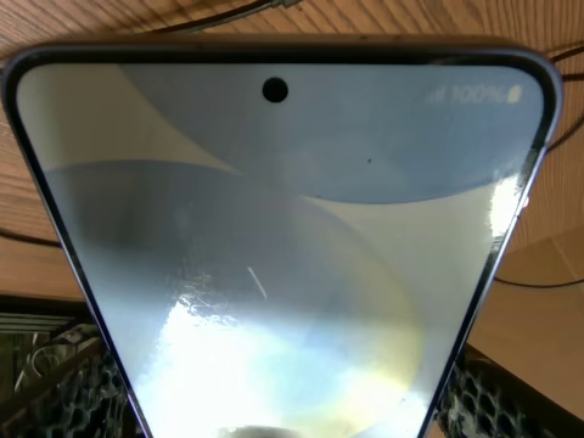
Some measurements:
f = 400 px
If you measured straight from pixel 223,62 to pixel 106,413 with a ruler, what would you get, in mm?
74

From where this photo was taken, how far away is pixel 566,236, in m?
0.792

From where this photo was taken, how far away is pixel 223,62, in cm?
5.3

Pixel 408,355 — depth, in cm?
8.3

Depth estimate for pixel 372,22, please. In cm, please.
22.6

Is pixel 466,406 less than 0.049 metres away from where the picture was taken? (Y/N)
N

